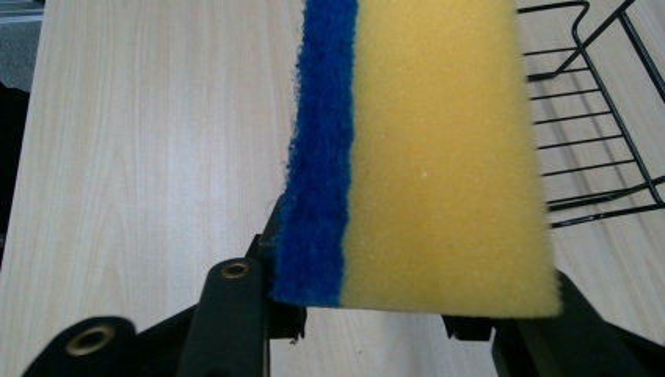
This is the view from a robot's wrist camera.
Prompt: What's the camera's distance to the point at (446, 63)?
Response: ~6.5 cm

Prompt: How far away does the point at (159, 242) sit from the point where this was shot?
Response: ~23.0 cm

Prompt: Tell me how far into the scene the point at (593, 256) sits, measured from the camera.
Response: ~22.7 cm

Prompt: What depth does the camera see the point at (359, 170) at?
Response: ~6.2 cm

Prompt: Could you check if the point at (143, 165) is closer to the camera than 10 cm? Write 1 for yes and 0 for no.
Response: 0

